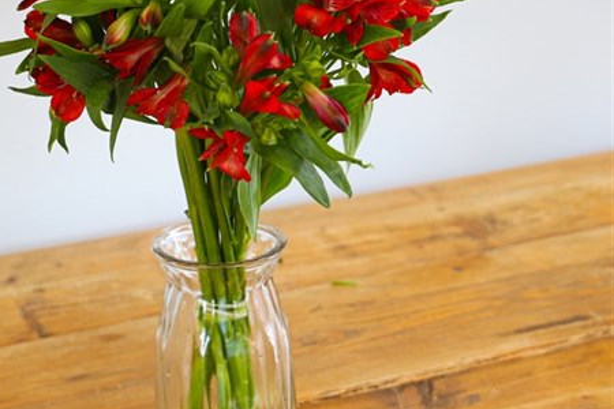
Whats the length of the vase rim
In m, please. Format: JSON

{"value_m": 0.10}

how far apart the flower bouquet at (x=234, y=113) and the vase rim at (x=225, y=265)
In m, please. Format: JSON

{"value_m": 0.16}

